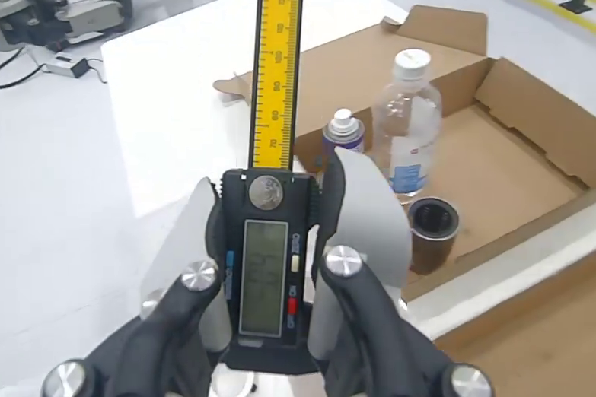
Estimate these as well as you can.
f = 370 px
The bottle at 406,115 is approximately 6 centimetres in width.
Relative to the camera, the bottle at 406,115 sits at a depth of 34 centimetres.
